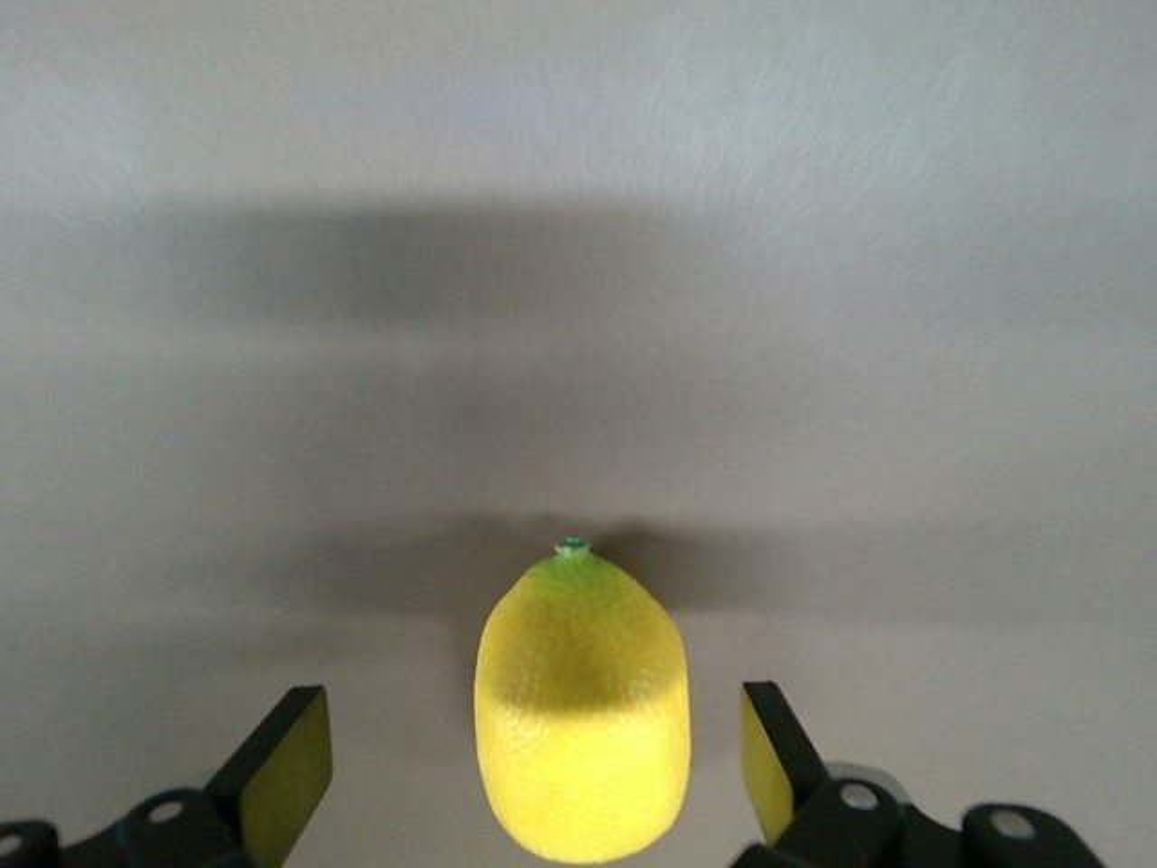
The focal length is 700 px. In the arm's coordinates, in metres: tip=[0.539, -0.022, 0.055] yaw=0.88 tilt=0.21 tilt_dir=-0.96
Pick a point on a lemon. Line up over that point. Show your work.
Lemon: pixel (579, 707)
Where the gripper would land: (540, 668)
Offset right in the image ≈ 0.010 m
Offset up in the image ≈ -0.007 m
Image right, in the arm's axes = (cos(yaw), sin(yaw)) = (cos(0.88), sin(0.88)) = (0.637, 0.771)
Image up, in the arm's axes = (-sin(yaw), cos(yaw)) = (-0.771, 0.637)
Move = offset right × image right + offset up × image up = 0.010 × (0.637, 0.771) + (-0.007) × (-0.771, 0.637) = (0.012, 0.003) m
New position = tip + move = (0.539, -0.022) + (0.012, 0.003) = (0.551, -0.019) m
Length of the move = √(0.012² + 0.003²) = 0.012 m
Lined up before moving (within 0.02 m)? 0.012 < 0.02, so yes
